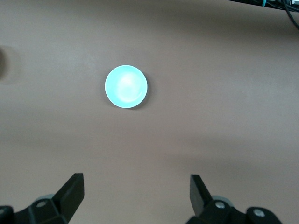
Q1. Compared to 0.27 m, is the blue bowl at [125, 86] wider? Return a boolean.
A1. false

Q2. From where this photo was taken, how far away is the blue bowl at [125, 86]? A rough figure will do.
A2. 54 cm

